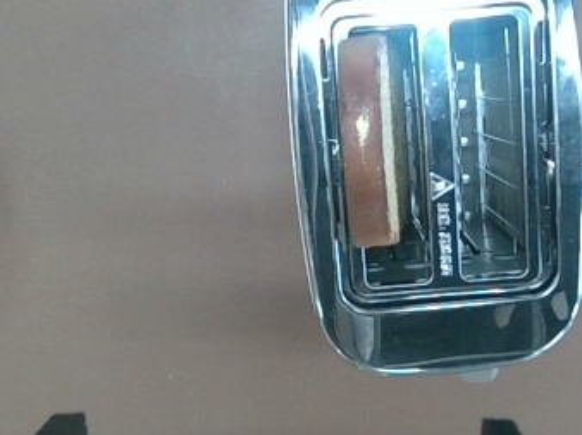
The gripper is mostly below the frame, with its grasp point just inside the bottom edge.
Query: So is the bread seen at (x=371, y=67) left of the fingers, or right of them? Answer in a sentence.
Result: Relative to my fingers, the bread is on my right.
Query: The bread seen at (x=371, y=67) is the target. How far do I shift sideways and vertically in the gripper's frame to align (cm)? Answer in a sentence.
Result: The in-plane displacement from the gripper axis to the bread seen at (x=371, y=67) amounts to 2.9 centimeters to the right and 10.0 centimeters up.
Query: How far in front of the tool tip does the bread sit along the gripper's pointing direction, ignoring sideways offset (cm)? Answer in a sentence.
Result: In the pointing direction, the distance still to close between the jaws and the bread is 15.8 centimeters.
